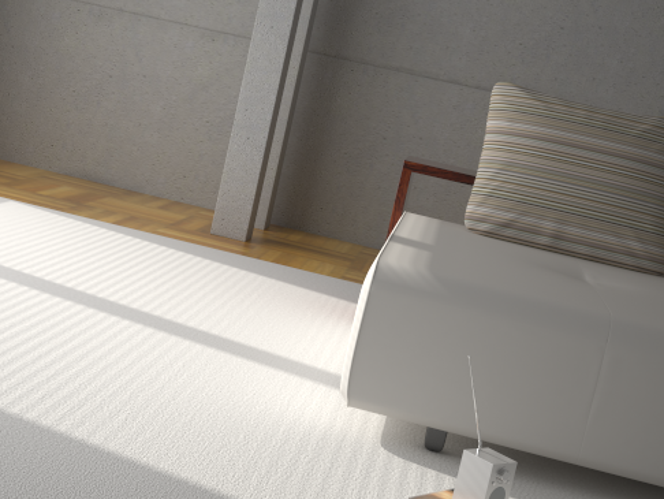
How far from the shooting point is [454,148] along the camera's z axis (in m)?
7.31

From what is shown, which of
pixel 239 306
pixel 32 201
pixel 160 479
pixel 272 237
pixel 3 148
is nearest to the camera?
pixel 160 479

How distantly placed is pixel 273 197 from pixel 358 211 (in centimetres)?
55

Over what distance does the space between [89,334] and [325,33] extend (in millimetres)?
3788

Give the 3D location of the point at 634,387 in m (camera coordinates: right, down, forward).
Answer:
(0.83, 0.38, 3.37)

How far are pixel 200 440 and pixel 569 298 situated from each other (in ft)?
3.75

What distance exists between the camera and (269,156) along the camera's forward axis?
7.09 meters

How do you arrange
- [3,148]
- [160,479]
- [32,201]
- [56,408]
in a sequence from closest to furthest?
[160,479], [56,408], [32,201], [3,148]

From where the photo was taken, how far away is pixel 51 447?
9.45 ft

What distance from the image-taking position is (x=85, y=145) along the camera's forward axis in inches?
298

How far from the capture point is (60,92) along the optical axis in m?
7.55

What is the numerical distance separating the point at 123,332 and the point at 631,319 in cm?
168

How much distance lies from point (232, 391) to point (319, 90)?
3.94 meters

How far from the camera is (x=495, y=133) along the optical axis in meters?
4.81

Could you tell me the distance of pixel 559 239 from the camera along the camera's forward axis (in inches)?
181

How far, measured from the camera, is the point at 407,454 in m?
3.47

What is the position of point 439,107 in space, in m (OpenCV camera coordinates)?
(0.65, -0.86, 7.29)

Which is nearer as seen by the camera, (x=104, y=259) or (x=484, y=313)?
(x=484, y=313)

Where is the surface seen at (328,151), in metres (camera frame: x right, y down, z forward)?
(-0.02, -0.61, 7.40)

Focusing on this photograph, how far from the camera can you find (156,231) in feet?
20.5

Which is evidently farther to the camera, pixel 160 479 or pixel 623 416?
pixel 623 416

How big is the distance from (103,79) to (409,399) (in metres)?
4.63
